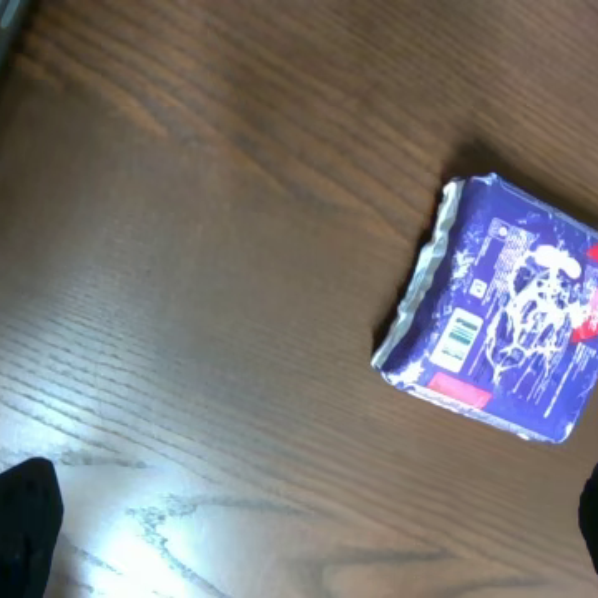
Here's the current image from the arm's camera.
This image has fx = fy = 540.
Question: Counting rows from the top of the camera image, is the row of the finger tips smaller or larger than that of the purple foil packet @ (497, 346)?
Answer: Larger

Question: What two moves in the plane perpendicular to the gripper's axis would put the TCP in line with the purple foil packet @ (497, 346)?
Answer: Right 10.1 centimetres, down 8.4 centimetres

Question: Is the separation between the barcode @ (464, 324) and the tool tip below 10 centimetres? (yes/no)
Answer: No

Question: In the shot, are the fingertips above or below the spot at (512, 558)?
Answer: Above

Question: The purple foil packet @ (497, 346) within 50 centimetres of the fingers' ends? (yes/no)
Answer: Yes

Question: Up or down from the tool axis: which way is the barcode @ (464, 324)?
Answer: Down

